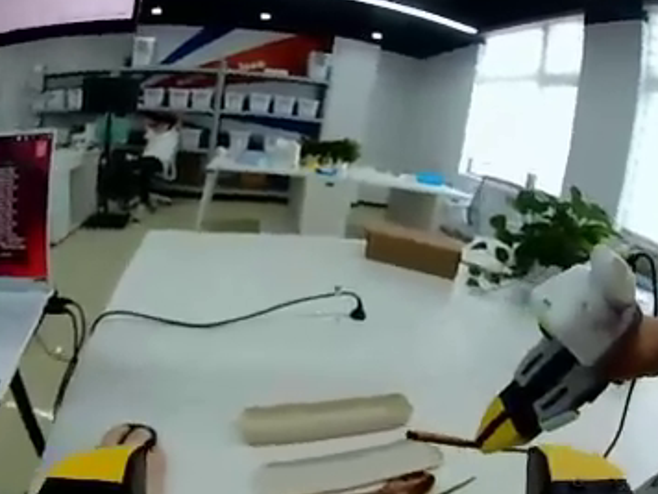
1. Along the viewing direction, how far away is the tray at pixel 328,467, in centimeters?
42.6 cm.
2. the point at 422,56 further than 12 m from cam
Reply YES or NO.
NO.
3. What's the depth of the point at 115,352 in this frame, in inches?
22.7 in.
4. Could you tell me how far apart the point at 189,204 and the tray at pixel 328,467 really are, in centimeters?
514.5 cm.
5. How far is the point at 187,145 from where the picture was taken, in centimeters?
552.1 cm.
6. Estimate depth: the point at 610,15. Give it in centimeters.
231.5 cm.
